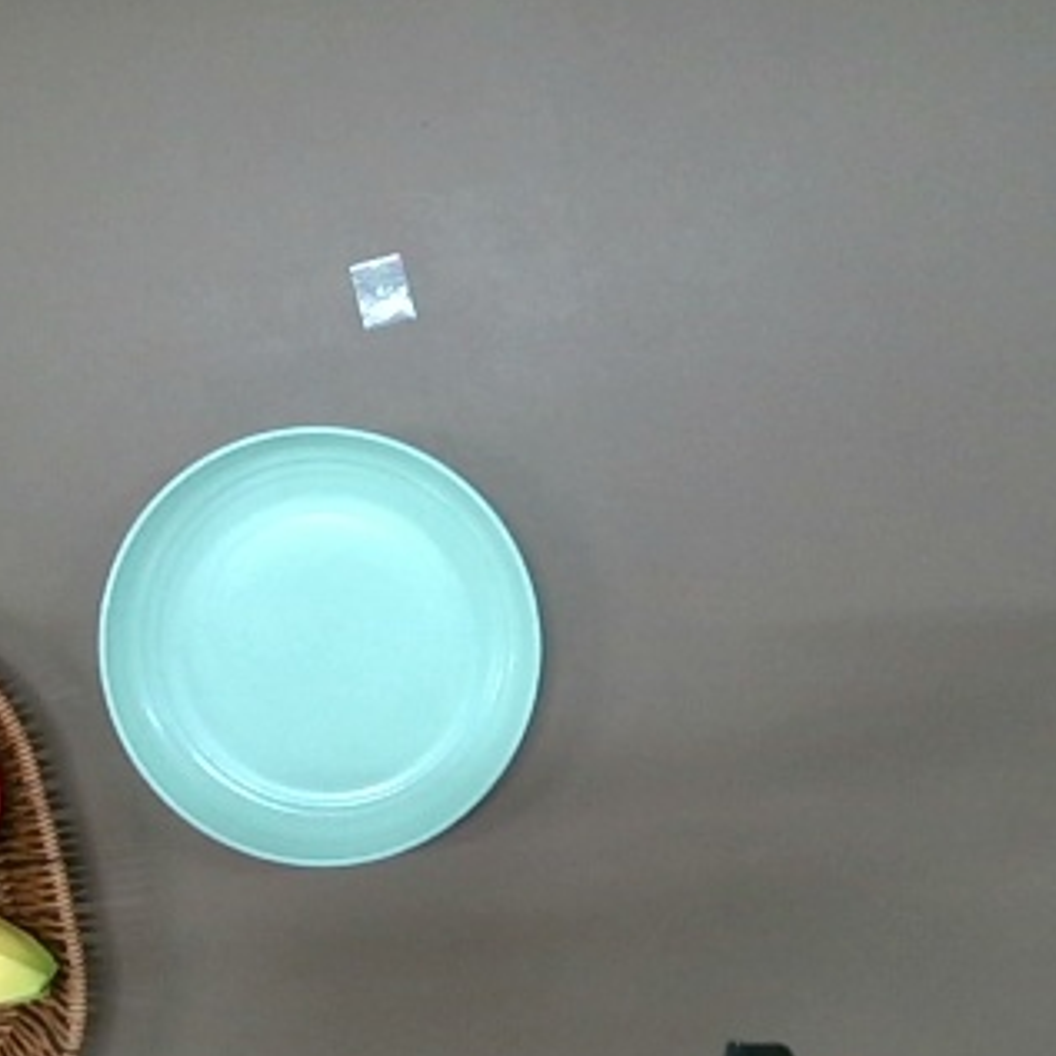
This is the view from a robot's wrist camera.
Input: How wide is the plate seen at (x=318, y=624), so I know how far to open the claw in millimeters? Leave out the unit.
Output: 198
